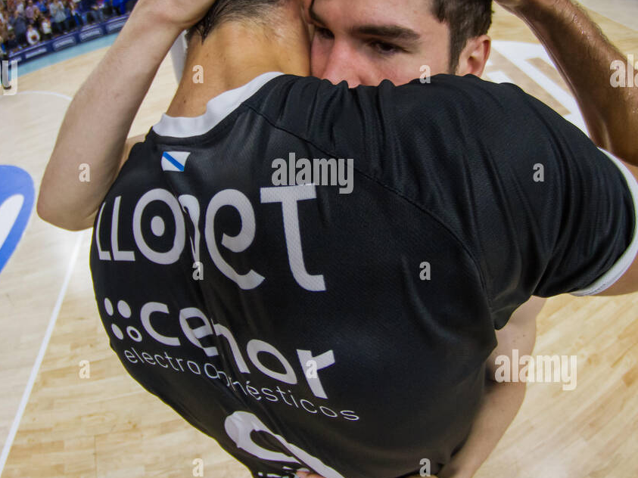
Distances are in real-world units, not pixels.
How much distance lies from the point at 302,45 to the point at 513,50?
10146 mm

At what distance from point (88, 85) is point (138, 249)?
17.6 inches

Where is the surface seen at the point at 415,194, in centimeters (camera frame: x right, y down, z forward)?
(15, -7, 80)

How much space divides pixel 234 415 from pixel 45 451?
12.5 feet

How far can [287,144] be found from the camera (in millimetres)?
854

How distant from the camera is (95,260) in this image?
1143 mm

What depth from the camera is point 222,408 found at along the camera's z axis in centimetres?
128

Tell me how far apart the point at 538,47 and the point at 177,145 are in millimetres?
10833

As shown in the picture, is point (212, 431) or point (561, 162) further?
point (212, 431)

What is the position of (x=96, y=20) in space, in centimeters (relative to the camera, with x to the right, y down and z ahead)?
(-666, -656, 1482)

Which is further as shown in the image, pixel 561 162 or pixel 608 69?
pixel 608 69

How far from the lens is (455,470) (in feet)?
5.02

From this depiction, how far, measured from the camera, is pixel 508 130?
80 cm

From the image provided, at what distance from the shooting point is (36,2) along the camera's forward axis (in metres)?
14.9

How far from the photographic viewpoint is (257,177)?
0.86 metres

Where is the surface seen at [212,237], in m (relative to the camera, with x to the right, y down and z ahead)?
(-0.19, 0.00, 0.91)

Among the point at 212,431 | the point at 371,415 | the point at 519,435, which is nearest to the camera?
the point at 371,415

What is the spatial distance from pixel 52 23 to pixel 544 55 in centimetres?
1304

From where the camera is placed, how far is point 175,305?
40.7 inches

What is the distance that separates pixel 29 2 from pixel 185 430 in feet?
51.9

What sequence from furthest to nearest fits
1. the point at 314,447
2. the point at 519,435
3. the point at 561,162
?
the point at 519,435 > the point at 314,447 > the point at 561,162

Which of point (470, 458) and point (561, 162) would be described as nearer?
point (561, 162)

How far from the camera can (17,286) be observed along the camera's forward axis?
5846mm
